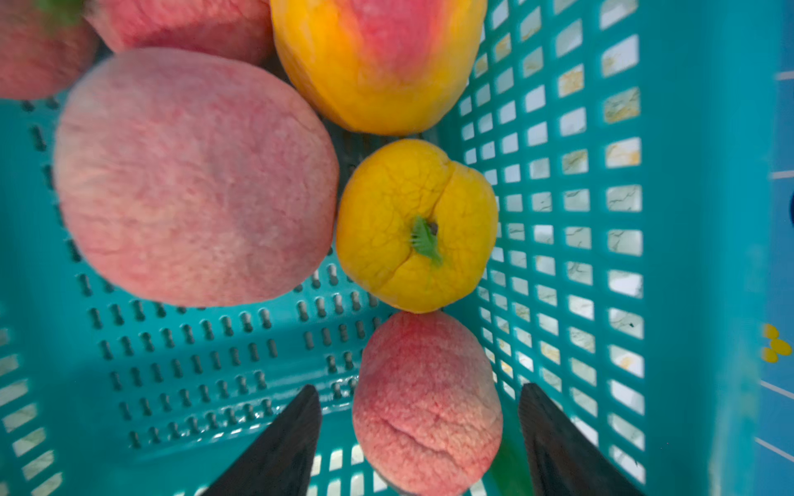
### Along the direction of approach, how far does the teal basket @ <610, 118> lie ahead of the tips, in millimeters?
20 mm.

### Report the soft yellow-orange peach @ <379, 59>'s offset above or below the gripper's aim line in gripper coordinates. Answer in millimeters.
The TCP, moving up or down in the tool frame to center on the soft yellow-orange peach @ <379, 59>, needs to go 96 mm up.

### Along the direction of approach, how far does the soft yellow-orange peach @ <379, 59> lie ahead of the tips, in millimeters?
29 mm.

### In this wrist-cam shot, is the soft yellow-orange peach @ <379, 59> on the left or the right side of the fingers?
The soft yellow-orange peach @ <379, 59>? left.

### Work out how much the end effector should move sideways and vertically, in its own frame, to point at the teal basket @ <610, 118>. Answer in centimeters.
Aligning the claw with the teal basket @ <610, 118> in the gripper frame takes 5.3 cm to the right and 8.2 cm up.

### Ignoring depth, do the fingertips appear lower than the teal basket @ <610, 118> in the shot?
Yes.

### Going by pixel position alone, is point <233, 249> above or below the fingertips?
In the photo, point <233, 249> is above the fingertips.

